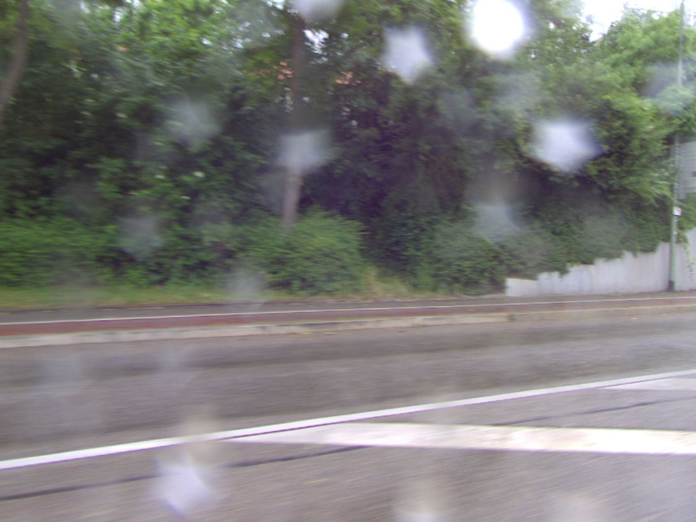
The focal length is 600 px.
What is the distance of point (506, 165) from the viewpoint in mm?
14124

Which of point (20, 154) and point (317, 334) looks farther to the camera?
point (20, 154)

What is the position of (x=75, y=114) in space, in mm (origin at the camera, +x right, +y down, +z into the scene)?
(-6992, -3605, 14857)

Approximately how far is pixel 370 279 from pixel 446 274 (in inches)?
83.4

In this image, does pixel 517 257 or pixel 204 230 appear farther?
pixel 517 257

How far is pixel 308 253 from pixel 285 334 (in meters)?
4.28

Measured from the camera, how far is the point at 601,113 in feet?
47.9

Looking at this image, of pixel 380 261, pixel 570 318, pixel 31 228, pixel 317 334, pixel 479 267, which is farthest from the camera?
pixel 380 261

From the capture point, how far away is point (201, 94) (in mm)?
14107

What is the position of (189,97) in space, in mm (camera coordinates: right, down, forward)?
(-3706, -3657, 13648)

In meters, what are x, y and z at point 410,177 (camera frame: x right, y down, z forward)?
(1.68, -2.16, 16.28)

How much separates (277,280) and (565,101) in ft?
27.8

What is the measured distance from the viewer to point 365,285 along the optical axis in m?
13.5

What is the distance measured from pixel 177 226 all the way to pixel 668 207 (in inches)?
527

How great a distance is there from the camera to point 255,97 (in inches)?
550

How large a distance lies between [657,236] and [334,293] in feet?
33.7

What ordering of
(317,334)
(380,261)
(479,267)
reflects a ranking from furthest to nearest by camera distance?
(380,261) > (479,267) > (317,334)

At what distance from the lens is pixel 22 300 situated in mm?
10271

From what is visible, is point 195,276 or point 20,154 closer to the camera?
point 195,276

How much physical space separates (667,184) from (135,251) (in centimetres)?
1439

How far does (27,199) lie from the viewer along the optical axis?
14460 mm

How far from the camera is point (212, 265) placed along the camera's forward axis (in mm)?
13783

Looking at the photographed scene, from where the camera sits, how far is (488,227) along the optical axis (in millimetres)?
14882
